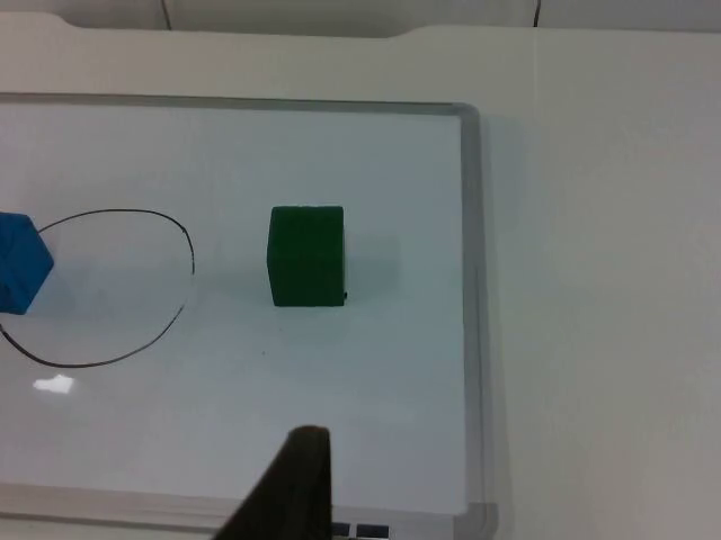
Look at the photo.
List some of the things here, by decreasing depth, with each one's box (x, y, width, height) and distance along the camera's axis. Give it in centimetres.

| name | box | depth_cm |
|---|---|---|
| green cube | [267, 206, 79, 101] | 43.3 |
| whiteboard | [0, 102, 466, 411] | 42.1 |

